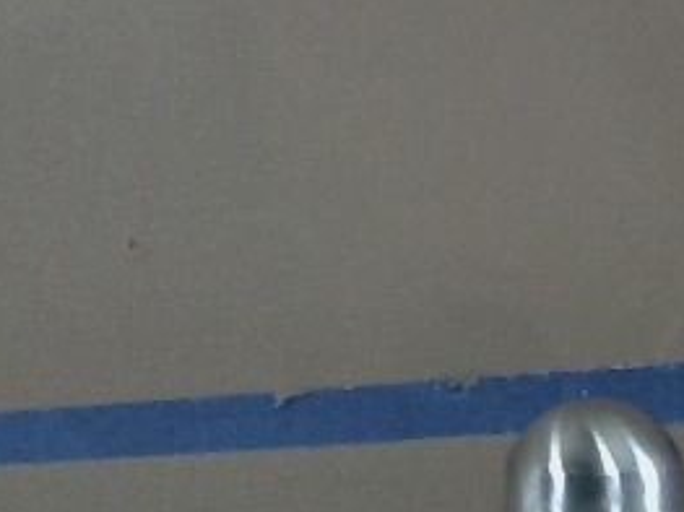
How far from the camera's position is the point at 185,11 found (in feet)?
0.780

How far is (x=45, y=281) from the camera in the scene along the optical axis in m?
0.243

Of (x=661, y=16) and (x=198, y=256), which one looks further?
(x=198, y=256)

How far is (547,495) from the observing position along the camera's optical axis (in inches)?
6.24

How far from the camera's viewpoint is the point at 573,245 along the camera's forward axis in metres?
0.204

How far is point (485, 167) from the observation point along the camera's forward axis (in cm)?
21.1

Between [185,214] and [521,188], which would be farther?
[185,214]

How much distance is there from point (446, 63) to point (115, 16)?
0.070 m

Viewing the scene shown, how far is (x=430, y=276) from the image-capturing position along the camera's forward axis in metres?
0.213

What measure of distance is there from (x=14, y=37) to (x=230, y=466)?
9.7 centimetres

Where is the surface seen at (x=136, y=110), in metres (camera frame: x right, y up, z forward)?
(-0.039, 0.028, 0.240)

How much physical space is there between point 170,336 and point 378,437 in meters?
0.044

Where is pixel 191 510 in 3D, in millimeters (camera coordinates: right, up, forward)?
(-26, -44, 226)

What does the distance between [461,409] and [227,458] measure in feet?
0.144

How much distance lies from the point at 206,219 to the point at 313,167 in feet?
0.074

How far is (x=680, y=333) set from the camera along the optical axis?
195 millimetres

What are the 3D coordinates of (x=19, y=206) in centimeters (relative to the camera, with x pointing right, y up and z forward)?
(-6.2, 1.0, 24.7)

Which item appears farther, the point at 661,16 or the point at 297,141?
the point at 297,141

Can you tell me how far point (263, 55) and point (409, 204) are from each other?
0.042 metres

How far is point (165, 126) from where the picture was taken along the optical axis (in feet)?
0.777

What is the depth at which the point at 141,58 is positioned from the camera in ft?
0.789
